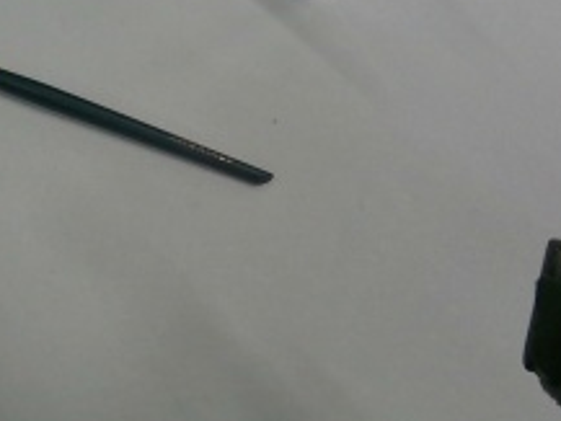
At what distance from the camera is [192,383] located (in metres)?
0.169

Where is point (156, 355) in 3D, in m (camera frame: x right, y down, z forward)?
(-0.039, 0.045, 0.171)

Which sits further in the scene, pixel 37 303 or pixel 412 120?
pixel 412 120

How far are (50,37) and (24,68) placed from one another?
1.7cm

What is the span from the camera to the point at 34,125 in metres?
0.197

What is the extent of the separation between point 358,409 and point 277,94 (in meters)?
0.117

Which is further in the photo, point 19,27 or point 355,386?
point 19,27

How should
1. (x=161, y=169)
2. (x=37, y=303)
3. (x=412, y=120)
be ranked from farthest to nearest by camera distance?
(x=412, y=120)
(x=161, y=169)
(x=37, y=303)

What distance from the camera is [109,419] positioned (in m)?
0.160

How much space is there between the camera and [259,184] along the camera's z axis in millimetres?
202

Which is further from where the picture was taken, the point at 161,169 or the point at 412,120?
the point at 412,120

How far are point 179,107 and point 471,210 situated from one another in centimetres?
11.2

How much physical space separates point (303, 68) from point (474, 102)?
67mm

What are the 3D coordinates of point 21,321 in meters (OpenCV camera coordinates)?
(-0.082, 0.035, 0.167)

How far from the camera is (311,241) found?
7.72 inches

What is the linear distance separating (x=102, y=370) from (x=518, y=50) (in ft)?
0.673

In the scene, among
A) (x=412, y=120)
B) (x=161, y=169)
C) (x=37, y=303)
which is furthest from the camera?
(x=412, y=120)

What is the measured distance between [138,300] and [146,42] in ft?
0.345

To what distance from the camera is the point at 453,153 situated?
22.0 cm

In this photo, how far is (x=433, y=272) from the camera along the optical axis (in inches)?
7.83

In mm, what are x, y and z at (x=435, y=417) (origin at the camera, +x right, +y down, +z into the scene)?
(47, 64, 179)

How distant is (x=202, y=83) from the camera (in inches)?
8.49

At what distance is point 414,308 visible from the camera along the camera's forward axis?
192mm
